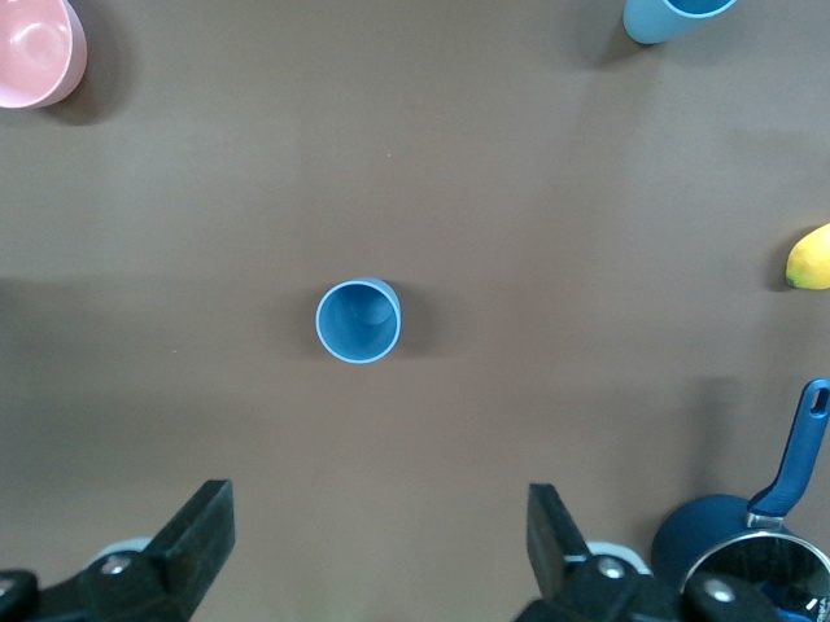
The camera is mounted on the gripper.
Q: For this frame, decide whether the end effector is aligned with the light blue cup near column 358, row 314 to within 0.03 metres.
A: no
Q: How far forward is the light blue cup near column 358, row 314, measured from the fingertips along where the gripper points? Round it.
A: 41 centimetres
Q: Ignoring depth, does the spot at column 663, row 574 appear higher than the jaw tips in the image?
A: no
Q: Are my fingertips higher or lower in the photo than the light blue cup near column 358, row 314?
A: lower
